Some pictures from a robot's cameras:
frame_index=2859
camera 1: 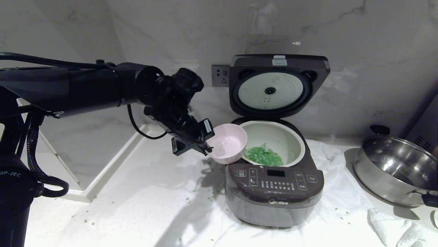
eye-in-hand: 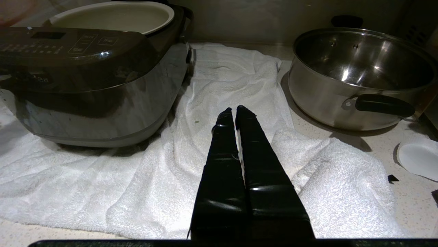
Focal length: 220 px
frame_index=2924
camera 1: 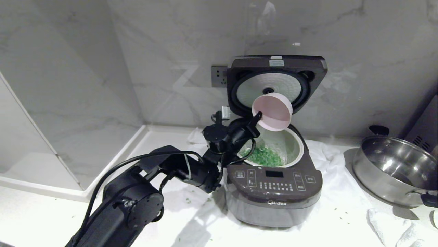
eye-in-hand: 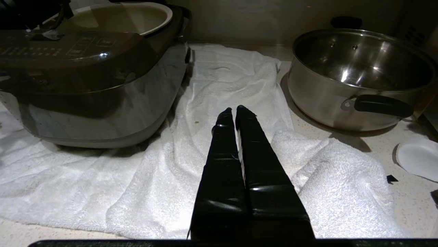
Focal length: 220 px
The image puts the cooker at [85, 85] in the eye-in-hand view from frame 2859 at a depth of 268 mm.
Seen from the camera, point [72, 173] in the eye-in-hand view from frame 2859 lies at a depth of 356 mm.
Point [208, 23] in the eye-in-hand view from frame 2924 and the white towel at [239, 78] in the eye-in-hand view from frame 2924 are 215 mm apart.
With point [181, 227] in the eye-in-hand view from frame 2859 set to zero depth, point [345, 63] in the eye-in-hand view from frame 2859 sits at 220 mm.
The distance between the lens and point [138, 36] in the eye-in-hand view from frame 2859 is 289 mm.
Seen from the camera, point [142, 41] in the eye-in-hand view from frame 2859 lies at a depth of 290 mm.
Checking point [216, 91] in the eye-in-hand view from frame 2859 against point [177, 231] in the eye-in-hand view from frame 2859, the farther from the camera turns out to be point [216, 91] in the eye-in-hand view from frame 2859.
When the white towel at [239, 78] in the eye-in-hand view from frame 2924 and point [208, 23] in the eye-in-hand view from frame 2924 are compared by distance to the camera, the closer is the white towel at [239, 78] in the eye-in-hand view from frame 2924.
